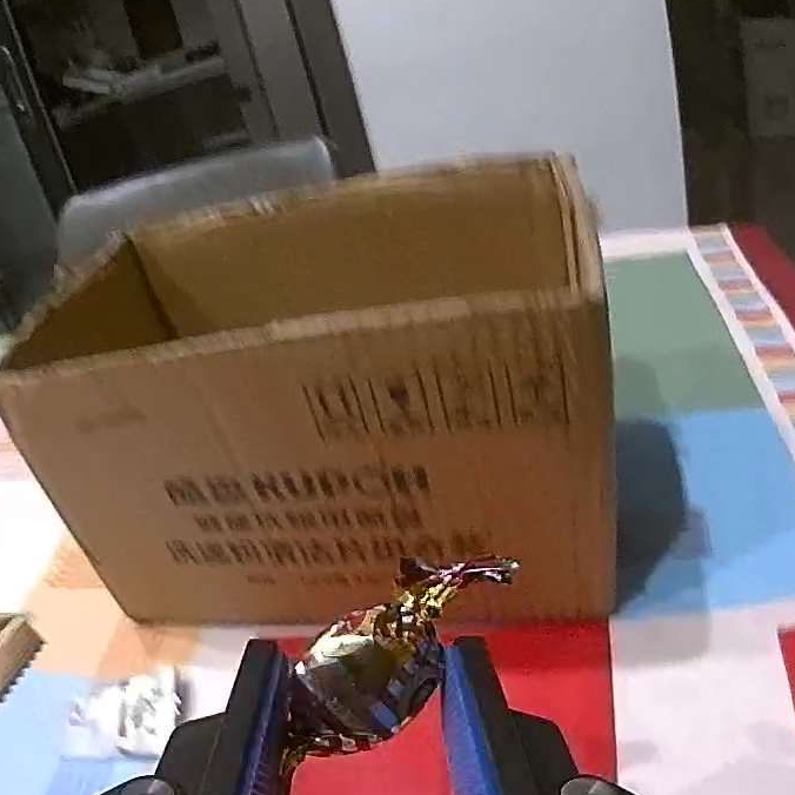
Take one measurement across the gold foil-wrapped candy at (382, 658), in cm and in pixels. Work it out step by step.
Physical size ≈ 2.0 cm
Opposite edges: (344, 618), (424, 702)
Size in the image = √((424 − 344)² + (702 − 618)²) = 116 px
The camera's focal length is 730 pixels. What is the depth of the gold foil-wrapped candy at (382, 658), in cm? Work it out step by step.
Depth = focal length × physical size ÷ size in the image = 730 × 2.0 ÷ 116 = 12.6 cm
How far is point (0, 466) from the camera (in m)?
0.529
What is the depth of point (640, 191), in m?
1.266
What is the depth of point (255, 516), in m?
0.278
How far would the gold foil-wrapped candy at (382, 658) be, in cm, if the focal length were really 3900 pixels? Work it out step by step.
Depth = focal length × physical size ÷ size in the image = 3900 × 2.0 ÷ 116 = 67.2 cm
